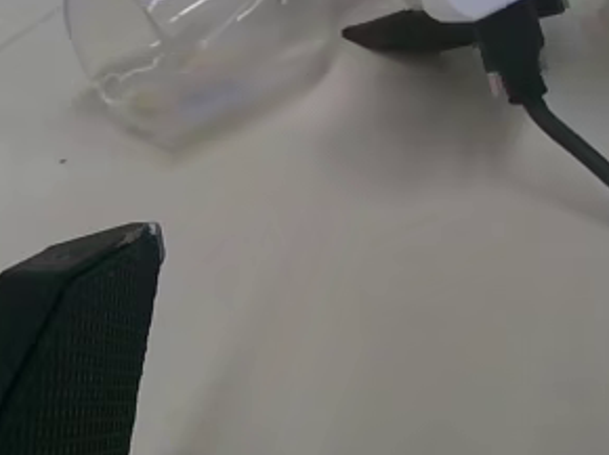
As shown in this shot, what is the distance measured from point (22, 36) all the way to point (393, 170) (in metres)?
0.180

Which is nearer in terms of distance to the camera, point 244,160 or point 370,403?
point 370,403

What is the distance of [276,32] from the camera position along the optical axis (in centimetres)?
28.1

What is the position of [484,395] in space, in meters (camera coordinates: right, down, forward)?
(0.042, 0.039, 0.190)

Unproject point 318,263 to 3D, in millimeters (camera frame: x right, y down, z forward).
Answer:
(4, 10, 229)

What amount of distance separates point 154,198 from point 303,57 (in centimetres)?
8.1

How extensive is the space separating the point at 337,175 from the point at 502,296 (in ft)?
0.232

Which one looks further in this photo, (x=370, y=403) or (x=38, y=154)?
(x=38, y=154)

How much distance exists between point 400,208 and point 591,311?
6.4cm

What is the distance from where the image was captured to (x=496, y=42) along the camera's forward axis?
228mm

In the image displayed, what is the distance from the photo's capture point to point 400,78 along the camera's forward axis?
0.984ft

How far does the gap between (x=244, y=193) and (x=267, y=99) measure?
2.06 inches

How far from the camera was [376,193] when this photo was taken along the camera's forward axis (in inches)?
9.79

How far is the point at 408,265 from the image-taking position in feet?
0.736

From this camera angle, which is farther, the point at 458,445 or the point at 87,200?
the point at 87,200

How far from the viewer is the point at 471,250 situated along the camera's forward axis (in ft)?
0.742

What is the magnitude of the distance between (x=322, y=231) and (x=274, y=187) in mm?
27

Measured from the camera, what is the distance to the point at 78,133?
28.6 centimetres

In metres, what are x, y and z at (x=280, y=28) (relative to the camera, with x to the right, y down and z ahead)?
(-0.008, -0.069, 0.282)

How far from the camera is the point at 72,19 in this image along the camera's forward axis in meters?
0.271

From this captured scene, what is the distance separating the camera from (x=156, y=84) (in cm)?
27.0
